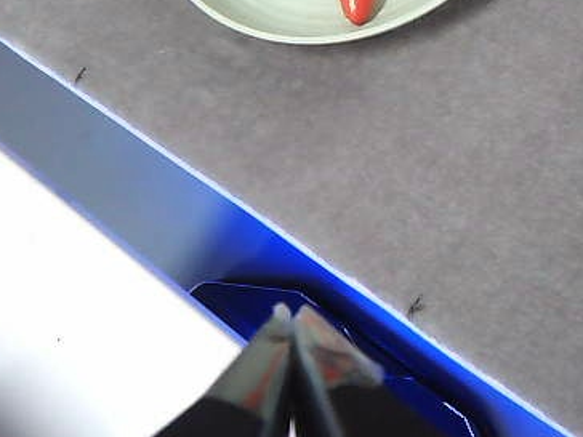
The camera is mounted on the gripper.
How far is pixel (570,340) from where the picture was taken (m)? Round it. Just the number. 0.29
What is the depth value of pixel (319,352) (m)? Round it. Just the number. 0.11
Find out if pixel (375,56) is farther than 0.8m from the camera no
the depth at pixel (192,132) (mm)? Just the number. 364
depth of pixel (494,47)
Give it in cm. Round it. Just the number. 33
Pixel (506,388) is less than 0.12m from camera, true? no
